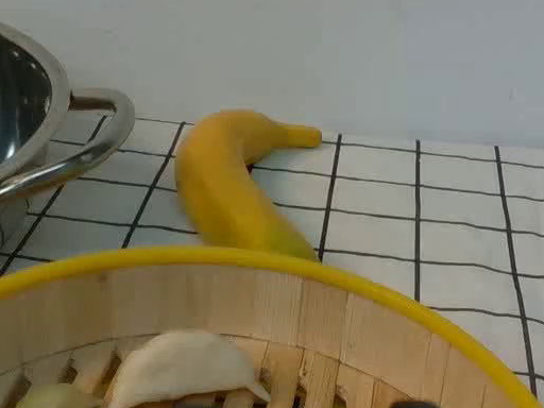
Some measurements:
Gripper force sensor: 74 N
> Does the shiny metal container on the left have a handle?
Yes, it does.
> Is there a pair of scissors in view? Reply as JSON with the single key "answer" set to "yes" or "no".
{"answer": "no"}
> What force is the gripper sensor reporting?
74 N
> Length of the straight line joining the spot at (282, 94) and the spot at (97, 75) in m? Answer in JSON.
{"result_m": 0.113}
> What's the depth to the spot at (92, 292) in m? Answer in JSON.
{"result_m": 0.363}
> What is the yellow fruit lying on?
The banana is lying on a white cloth with dark grid lines.
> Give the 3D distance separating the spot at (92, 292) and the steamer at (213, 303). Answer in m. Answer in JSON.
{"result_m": 0.047}
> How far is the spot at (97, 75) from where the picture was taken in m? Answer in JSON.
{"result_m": 0.587}
